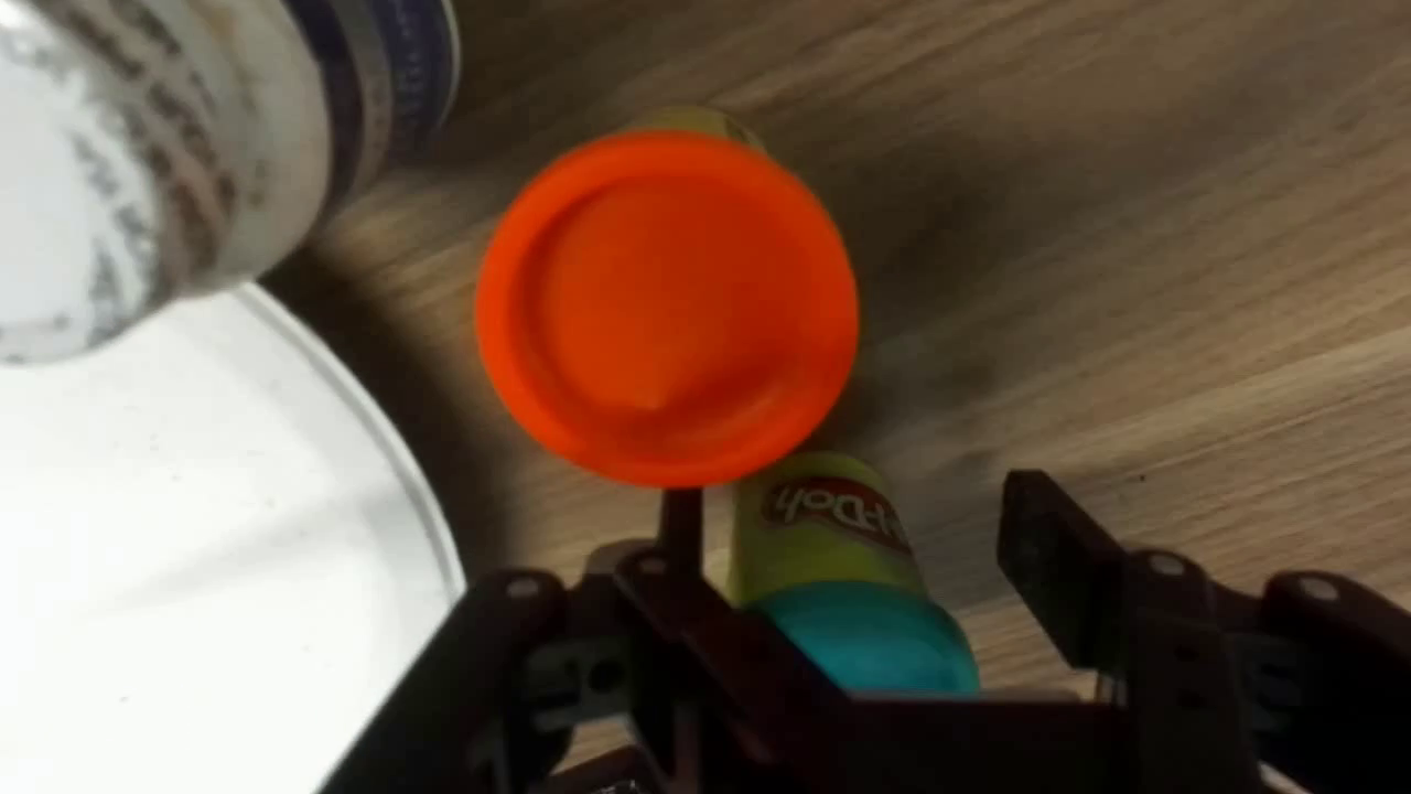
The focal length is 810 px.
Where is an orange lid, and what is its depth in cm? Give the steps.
Position in the image: (668, 293)
Edge pixels: (489, 249), (848, 369)
Size in pixels = √((848 − 489)² + (369 − 249)²) = 379 px
True size ≈ 4.9 cm
Depth = focal length × true size ÷ size in pixels = 810 × 4.9 ÷ 379 = 10.5 cm
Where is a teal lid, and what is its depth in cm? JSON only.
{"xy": [884, 641], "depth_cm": 13.1}
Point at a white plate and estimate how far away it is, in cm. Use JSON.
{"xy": [233, 582], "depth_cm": 20.7}
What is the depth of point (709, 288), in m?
0.107
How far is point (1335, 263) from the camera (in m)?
0.157
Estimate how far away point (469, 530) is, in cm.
19.9
